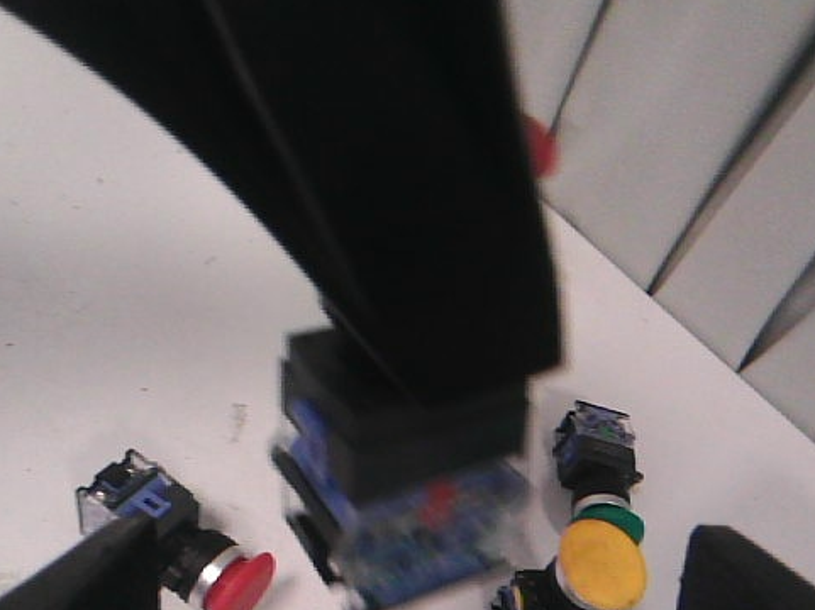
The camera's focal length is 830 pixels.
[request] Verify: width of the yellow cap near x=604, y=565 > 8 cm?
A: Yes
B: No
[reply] B
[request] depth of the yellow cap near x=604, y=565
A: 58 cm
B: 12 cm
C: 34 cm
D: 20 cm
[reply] C
